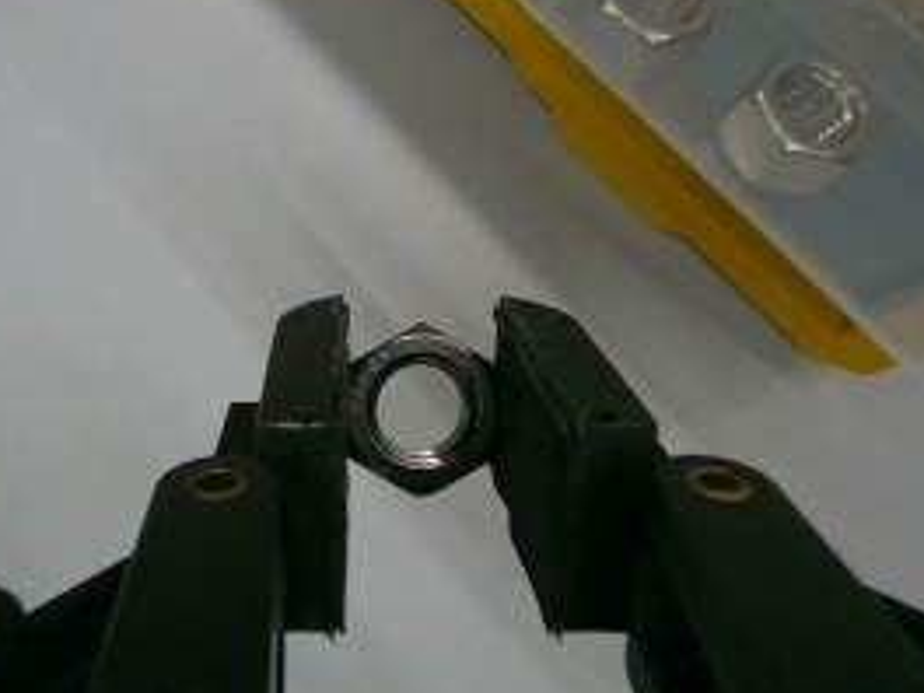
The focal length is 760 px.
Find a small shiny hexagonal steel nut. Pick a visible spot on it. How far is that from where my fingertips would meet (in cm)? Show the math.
Where the fingertips would meet: pixel (415, 359), depth ≈ 11.2 cm
Small shiny hexagonal steel nut: pixel (421, 470), depth ≈ 9.0 cm
Forward = object depth - fingertip depth = 9.0 - 11.2 = -2.2 cm
Right of the fingertips ≈ -0.1 cm
Down from the fingertips ≈ 1.2 cm
Distance = √(forward² + right² + down²) = √((-2.2)² + (-0.1)² + 1.2²) = 2.5 cm
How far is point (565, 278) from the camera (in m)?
0.255
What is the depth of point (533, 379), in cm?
8.5
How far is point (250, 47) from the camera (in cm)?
27.0
